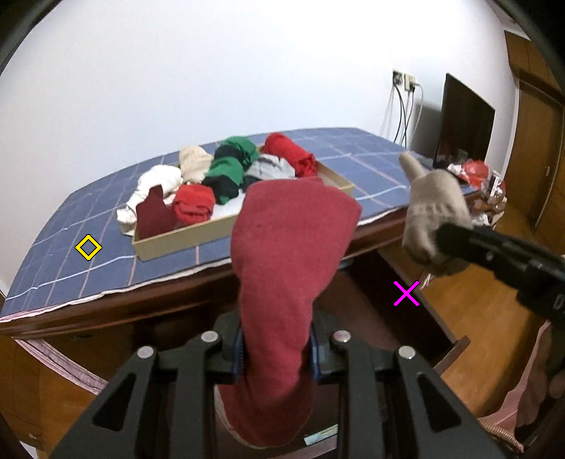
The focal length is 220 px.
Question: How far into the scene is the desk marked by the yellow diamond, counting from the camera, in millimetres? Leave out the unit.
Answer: 261

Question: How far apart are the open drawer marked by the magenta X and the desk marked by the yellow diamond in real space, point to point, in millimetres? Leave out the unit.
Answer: 512

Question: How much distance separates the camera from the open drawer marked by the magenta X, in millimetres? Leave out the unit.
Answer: 281

